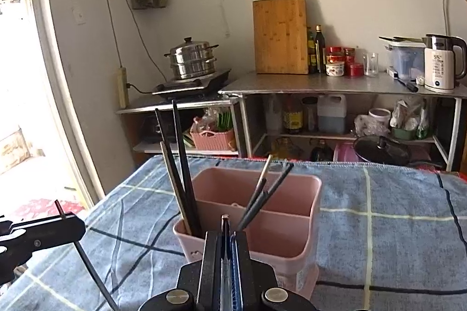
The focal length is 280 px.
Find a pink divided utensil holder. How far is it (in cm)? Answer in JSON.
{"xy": [281, 235], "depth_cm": 28.4}
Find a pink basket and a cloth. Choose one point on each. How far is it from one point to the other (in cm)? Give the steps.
Pink basket: pixel (210, 141), depth ~ 140.1 cm
Cloth: pixel (393, 251), depth ~ 32.7 cm
Offset in the image plane ~ 38.9 cm
Depth offset = 140.1 - 32.7 = 107.4 cm
Distance = sqrt(offset in the image plane**2 + depth offset**2) = sqrt(38.9**2 + 107.4**2) = 114.2 cm
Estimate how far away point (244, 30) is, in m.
1.515
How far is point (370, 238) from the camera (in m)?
0.364
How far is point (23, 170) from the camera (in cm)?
300.6
